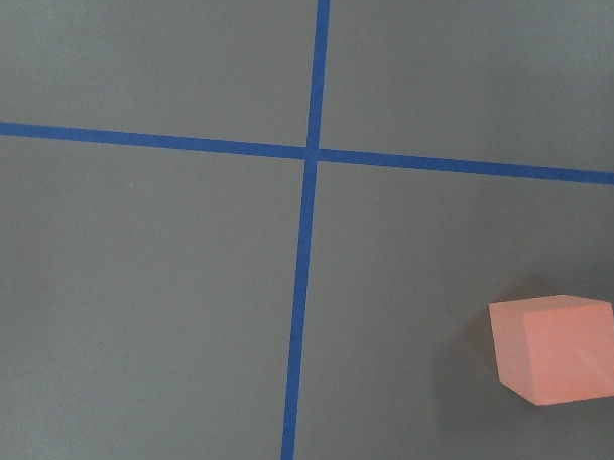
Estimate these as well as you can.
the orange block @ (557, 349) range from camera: 31 centimetres
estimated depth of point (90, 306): 37 centimetres
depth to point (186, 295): 37 centimetres
